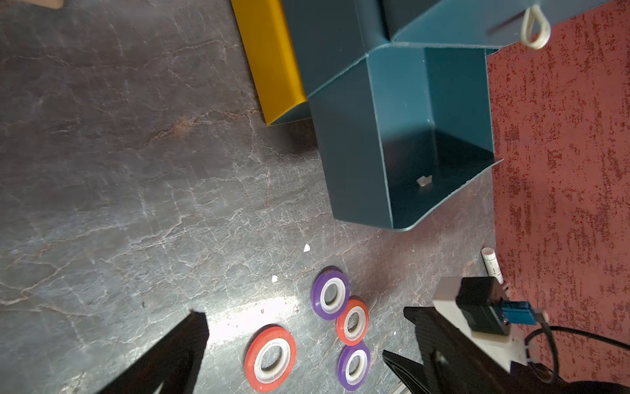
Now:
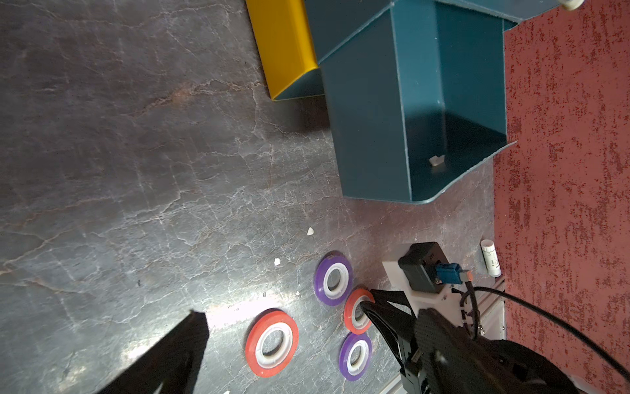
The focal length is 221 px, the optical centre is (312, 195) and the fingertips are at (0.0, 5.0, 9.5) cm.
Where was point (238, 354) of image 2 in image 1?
[237, 370]
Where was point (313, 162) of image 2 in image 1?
[308, 181]
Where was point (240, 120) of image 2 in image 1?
[237, 146]
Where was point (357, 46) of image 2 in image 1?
[339, 86]
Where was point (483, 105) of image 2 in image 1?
[469, 124]
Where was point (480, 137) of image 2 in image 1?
[468, 154]
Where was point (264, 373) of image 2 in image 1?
[263, 388]
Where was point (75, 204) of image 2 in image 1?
[85, 233]
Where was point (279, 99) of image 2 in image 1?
[274, 124]
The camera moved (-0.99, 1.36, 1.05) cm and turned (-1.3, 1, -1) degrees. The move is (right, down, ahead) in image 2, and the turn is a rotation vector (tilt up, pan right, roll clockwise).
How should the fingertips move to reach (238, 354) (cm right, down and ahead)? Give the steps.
Same point in image 1: (237, 370)
Lens distortion: small
Without the rotation = (237, 370) rotated by (1.3, -1, 1) degrees = (231, 362)
Shift in y = 362 - 354 = 8 px, too small to triangulate
Estimated depth ~ 20.4 cm
Right of the camera ~ -6.8 cm
Down from the camera ~ 13.8 cm
Offset = (right, down, depth) - fingertips = (-6.8, 13.8, 20.4) - (0.0, 5.0, 9.5) = (-6.8, 8.8, 10.9) cm
Between the fingers? no
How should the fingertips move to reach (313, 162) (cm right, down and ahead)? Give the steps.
Same point in image 1: (308, 181)
Lens distortion: small, but non-square pixels can throw off triangulation
Estimated depth ~ 25.2 cm
Right of the camera ~ 0.1 cm
Down from the camera ~ -3.5 cm
Offset = (right, down, depth) - fingertips = (0.1, -3.5, 25.2) - (0.0, 5.0, 9.5) = (0.1, -8.5, 15.7) cm
Between the fingers? no
